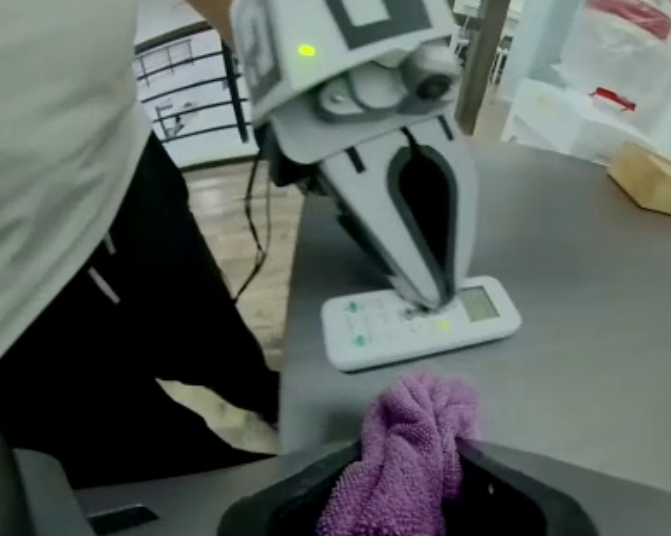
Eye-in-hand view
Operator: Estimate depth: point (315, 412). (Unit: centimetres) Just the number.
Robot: 14.6
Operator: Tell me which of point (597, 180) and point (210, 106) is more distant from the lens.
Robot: point (210, 106)
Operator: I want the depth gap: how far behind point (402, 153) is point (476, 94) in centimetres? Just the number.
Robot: 142.8
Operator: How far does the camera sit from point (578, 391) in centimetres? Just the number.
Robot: 11.9
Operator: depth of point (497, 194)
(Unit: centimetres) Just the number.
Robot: 27.9
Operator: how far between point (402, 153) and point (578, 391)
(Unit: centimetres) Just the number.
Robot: 20.0
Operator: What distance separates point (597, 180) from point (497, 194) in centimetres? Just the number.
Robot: 28.4
